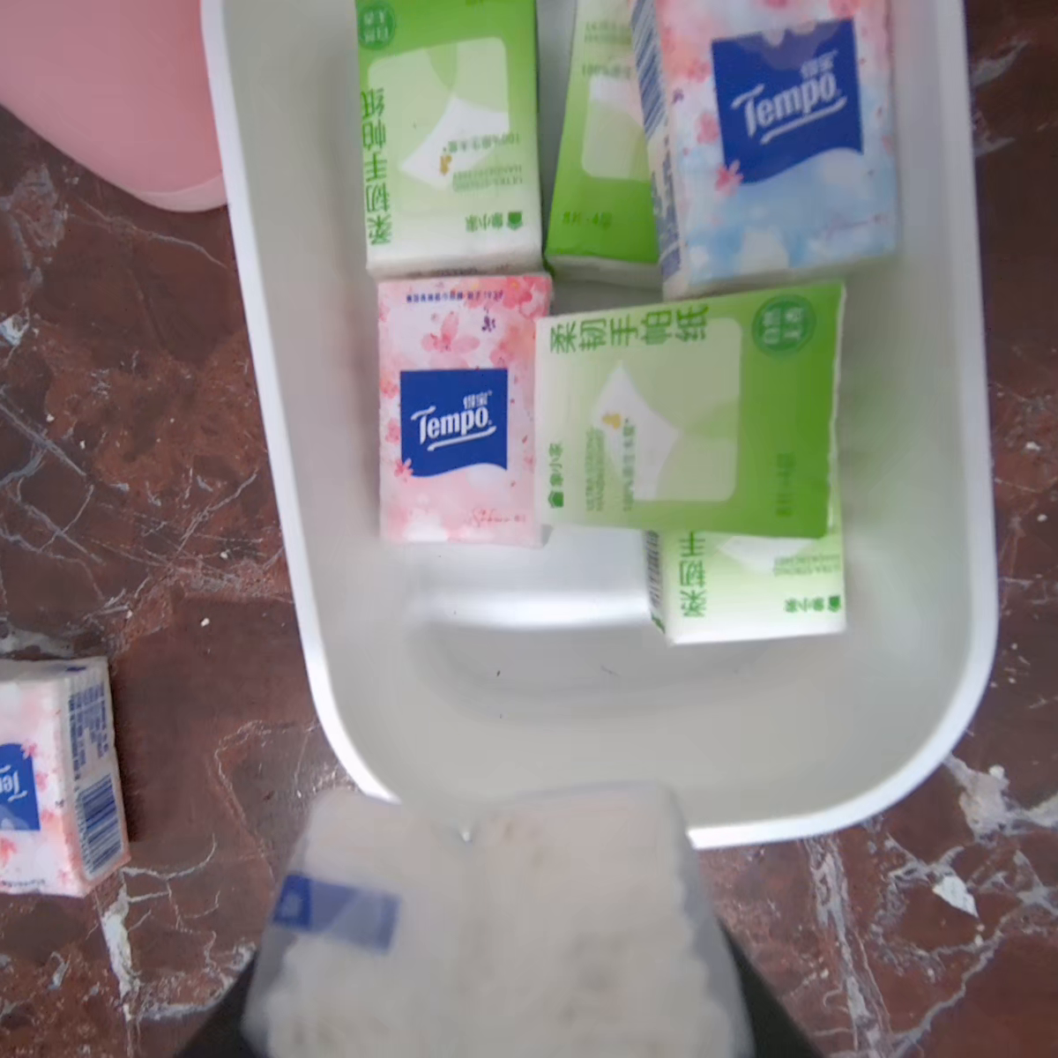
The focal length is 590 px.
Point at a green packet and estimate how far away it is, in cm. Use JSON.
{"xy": [688, 394], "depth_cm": 14.3}
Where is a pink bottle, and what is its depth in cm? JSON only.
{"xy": [94, 68], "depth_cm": 13.8}
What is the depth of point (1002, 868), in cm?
20.5
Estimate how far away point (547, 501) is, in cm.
16.4
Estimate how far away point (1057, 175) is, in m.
0.182
